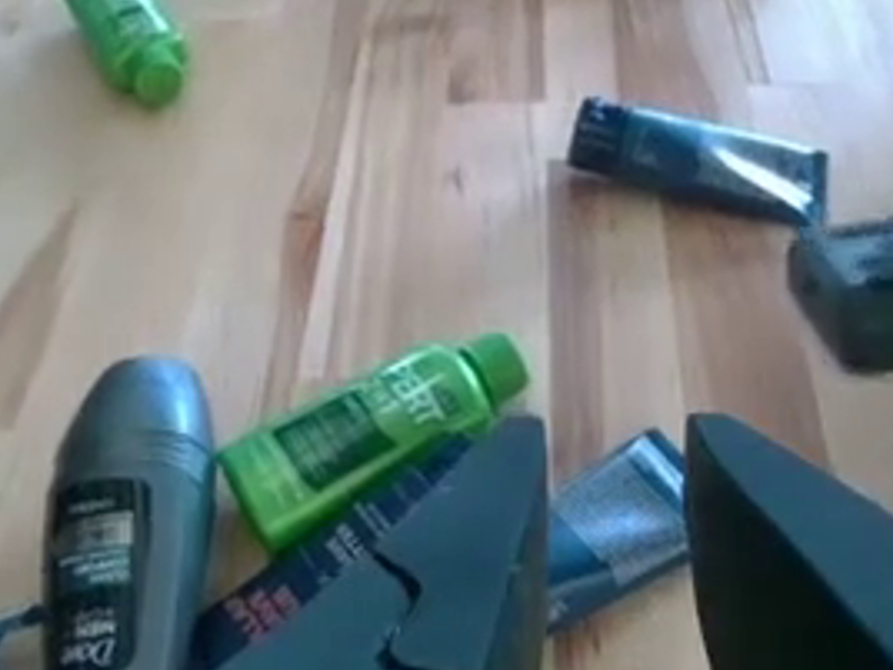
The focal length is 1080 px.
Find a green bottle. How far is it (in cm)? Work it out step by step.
Pixel: (318, 455)
Opposite edges: (240, 506), (515, 349)
Span in the image = √((515 − 240)² + (506 − 349)²) = 317 px
Real span ≈ 9.7 cm
Depth = focal length × real span ÷ span in the image = 1080 × 9.7 ÷ 317 = 33.0 cm
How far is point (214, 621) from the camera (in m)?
0.301
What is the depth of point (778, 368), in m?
0.366
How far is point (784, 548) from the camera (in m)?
0.075
